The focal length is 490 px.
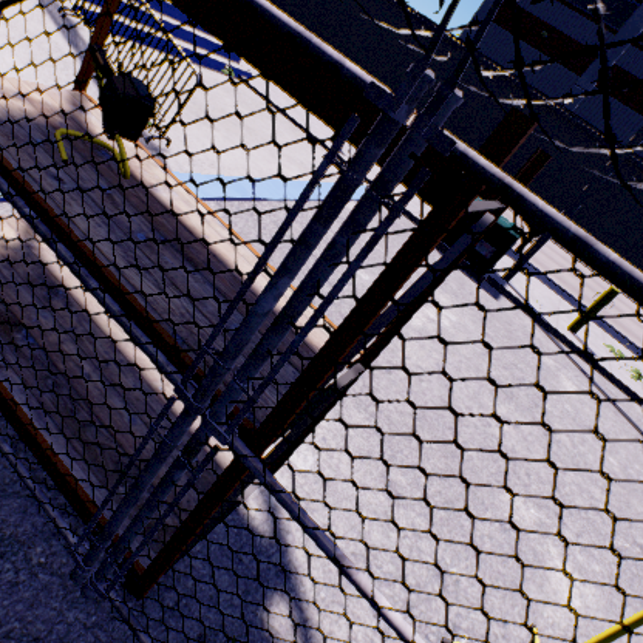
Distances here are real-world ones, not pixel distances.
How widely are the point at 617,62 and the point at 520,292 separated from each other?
27.6 m

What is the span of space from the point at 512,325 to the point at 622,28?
30.1 meters

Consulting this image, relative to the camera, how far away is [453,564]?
345cm

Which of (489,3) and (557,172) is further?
(489,3)

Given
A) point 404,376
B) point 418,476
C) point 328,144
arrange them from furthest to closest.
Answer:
point 328,144
point 404,376
point 418,476

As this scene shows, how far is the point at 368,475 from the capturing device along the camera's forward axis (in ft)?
11.9

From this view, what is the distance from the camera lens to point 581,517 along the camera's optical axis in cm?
505

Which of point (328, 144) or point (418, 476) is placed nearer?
point (418, 476)

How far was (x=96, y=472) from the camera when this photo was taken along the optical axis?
2.31 meters

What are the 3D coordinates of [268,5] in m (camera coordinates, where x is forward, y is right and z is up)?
(1.16, -0.13, 0.78)

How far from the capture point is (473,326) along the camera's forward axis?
25.2ft

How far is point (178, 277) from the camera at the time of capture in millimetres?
2109

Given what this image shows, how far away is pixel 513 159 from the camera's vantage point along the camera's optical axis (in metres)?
14.3

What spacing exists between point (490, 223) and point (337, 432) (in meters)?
2.15

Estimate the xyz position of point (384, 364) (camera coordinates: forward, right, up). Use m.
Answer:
(5.05, 0.61, -0.41)

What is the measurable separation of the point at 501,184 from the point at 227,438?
102cm

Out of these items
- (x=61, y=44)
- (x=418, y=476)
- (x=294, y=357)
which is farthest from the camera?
(x=61, y=44)

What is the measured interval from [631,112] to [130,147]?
1399 inches

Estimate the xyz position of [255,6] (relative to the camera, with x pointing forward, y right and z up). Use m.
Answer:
(1.17, -0.16, 0.78)

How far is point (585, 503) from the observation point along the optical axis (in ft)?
17.4

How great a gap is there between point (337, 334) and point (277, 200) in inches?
227

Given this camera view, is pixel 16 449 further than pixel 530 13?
No

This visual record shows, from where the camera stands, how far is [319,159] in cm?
1019
